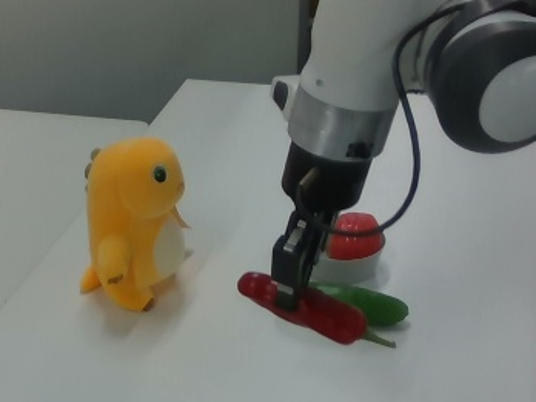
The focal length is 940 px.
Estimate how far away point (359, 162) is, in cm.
84.1
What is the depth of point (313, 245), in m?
0.887
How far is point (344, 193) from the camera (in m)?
0.841
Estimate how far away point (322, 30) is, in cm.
76.4
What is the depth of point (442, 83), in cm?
71.2
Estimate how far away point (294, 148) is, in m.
0.846
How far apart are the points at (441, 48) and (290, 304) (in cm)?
29.3
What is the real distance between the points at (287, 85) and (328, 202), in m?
0.114
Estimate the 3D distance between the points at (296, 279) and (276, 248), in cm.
4.3
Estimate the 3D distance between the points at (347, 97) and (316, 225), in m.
0.134
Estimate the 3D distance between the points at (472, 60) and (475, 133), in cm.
5.4
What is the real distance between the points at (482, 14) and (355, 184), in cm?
17.7
